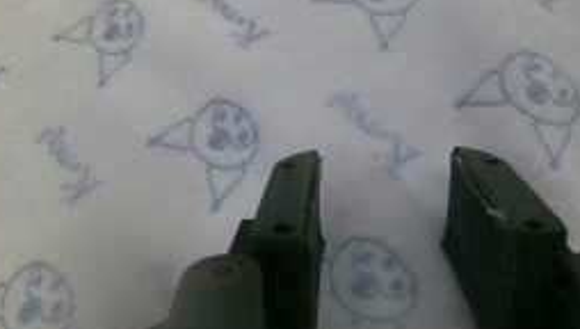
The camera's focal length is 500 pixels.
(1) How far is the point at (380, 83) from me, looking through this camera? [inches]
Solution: 4.9 inches
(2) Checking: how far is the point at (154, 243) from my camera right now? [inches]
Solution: 4.6 inches
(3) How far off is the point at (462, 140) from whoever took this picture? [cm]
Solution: 11.2 centimetres
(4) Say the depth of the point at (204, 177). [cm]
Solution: 12.2 centimetres
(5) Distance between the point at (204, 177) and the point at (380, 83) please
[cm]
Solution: 4.9 centimetres
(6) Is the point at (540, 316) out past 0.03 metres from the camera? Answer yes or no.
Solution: yes
